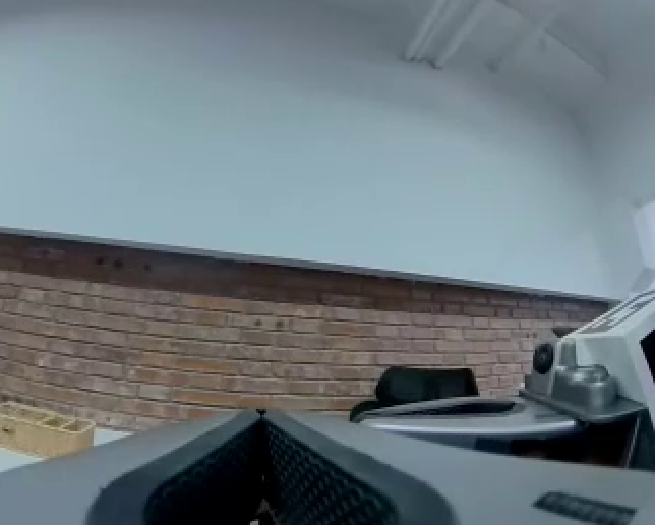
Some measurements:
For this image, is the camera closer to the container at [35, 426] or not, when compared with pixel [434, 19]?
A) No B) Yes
B
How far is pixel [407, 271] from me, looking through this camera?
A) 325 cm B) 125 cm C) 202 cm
B
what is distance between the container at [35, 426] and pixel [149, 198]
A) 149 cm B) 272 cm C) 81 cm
C
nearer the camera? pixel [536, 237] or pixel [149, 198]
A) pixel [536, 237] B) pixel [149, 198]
B
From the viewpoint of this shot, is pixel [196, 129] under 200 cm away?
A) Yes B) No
A
